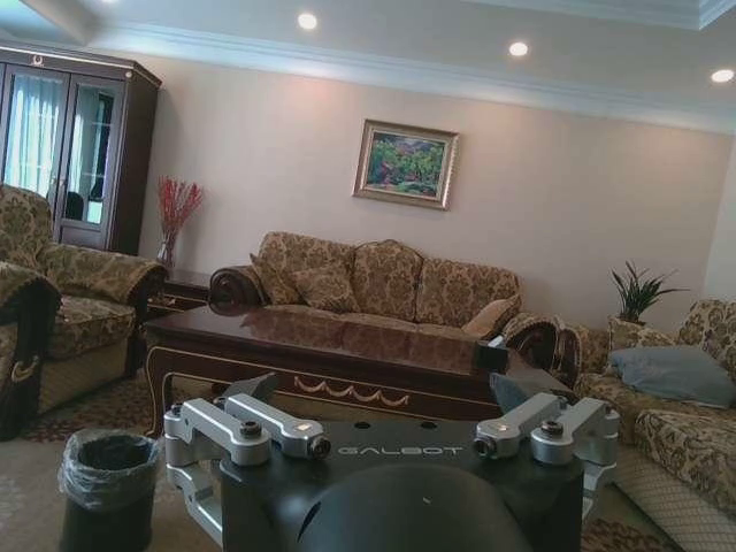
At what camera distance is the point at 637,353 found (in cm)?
222.9

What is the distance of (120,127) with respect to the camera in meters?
3.536

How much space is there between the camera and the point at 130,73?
3.490 m

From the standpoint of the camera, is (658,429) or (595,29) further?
(595,29)

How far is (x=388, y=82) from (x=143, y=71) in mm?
1999

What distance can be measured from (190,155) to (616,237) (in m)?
3.735

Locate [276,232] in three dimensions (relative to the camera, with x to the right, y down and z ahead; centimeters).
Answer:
(-69.9, -37.9, 368.3)

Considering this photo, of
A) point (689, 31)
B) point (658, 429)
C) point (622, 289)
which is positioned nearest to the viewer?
point (658, 429)

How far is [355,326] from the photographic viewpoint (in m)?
2.535

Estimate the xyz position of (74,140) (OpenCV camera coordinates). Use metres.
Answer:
(-2.316, -1.114, 3.589)

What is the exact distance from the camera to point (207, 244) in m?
3.973

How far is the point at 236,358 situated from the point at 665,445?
169.5cm

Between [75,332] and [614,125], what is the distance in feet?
13.415

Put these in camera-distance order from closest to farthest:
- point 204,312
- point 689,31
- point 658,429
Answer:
point 658,429, point 204,312, point 689,31

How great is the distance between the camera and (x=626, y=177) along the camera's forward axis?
3.741 meters

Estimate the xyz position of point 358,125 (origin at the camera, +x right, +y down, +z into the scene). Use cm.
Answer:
(-3.4, -131.3, 384.9)

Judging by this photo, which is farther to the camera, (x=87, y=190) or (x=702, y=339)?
(x=87, y=190)

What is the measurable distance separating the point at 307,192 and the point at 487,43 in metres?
1.812

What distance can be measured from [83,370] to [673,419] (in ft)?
8.435

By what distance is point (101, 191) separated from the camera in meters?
3.628

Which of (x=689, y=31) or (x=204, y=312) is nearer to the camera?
(x=204, y=312)

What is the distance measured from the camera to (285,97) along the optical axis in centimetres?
387.3

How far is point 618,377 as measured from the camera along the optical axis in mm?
2333
